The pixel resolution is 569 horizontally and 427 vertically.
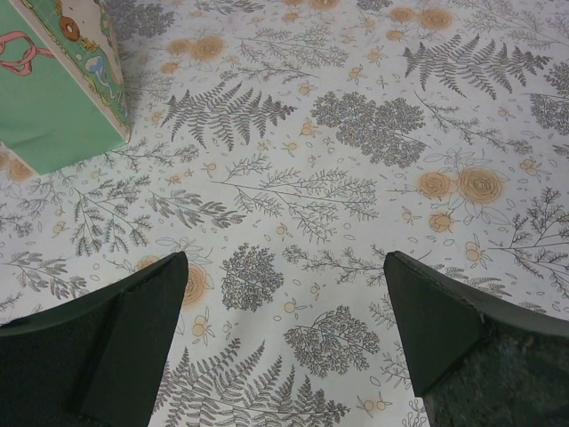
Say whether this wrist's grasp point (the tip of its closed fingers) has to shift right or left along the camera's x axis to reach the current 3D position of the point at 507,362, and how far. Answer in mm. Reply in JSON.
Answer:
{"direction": "right", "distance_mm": 43}

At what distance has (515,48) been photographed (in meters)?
0.39

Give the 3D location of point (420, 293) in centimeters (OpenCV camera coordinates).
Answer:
(4.2, 2.4, 11.0)

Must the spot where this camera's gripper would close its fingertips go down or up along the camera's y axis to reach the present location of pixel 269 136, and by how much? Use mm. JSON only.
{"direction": "up", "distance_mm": 107}

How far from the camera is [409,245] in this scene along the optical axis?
309 millimetres

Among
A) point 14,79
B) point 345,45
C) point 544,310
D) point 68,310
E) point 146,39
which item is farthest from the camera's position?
point 146,39

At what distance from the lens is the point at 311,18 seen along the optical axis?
1.494 feet

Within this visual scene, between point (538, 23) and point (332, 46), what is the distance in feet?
0.79

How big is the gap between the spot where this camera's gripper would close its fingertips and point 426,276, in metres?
0.06

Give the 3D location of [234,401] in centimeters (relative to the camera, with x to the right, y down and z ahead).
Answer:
(-4.2, 14.5, 27.2)

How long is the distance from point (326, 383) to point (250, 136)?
0.26m

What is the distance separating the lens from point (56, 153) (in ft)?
1.24

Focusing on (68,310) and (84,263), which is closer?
(68,310)

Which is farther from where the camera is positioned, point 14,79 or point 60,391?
point 14,79

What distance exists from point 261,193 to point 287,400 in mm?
187

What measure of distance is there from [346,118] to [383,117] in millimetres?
40

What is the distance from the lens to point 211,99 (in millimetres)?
414

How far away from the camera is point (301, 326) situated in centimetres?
29.1

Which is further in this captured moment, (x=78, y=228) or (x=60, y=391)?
(x=78, y=228)

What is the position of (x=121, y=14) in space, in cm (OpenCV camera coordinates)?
(-24.6, -29.9, 50.8)

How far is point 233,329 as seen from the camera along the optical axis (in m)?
0.30

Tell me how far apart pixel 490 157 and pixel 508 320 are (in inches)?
12.36

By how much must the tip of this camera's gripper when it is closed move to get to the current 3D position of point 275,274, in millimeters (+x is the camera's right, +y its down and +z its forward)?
(-11, 32, 164)

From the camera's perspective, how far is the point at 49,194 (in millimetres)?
382

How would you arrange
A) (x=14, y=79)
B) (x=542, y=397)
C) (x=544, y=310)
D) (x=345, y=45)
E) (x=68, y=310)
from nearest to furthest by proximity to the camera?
(x=542, y=397)
(x=68, y=310)
(x=544, y=310)
(x=14, y=79)
(x=345, y=45)

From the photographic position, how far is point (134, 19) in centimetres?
50.0

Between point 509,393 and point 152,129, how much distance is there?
41.6cm
